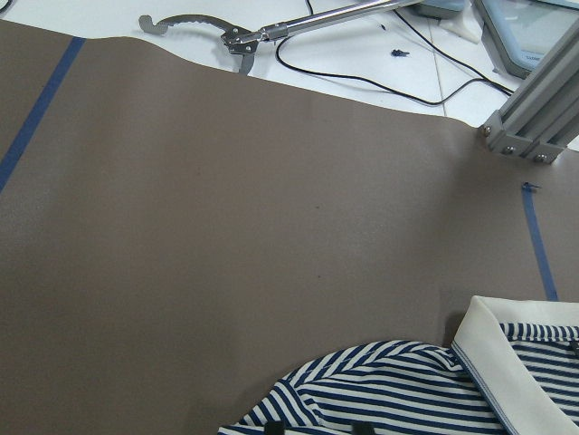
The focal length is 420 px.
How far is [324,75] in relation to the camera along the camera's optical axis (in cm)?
56.5

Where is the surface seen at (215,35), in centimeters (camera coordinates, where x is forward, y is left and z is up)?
(55.2, 9.7, 24.2)

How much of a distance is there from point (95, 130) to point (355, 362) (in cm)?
24.3

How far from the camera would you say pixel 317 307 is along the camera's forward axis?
27.3cm

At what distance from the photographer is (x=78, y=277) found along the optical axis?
0.249 m

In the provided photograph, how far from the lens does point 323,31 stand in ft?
2.021

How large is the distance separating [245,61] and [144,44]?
17.6cm

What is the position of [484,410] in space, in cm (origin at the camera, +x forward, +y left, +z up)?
(26.0, -12.1, -11.8)

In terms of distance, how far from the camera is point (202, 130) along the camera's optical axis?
329 mm

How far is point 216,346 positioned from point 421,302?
0.470ft

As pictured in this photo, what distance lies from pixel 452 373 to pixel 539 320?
8.3 cm

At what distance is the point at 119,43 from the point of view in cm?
35.7

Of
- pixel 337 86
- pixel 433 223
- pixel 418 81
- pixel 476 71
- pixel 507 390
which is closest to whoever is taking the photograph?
pixel 507 390

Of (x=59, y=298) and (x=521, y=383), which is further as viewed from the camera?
(x=521, y=383)

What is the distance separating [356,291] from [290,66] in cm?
37.4

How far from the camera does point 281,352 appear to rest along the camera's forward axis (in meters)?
0.253

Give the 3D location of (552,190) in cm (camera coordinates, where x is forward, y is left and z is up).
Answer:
(38.2, -23.8, 2.7)

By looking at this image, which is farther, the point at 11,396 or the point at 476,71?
the point at 476,71

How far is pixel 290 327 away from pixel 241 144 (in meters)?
0.148

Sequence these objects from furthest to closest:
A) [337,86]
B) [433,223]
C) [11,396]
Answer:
[337,86]
[433,223]
[11,396]

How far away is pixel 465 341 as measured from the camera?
0.277 meters

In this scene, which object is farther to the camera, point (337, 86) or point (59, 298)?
point (337, 86)

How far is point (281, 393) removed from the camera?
235 millimetres
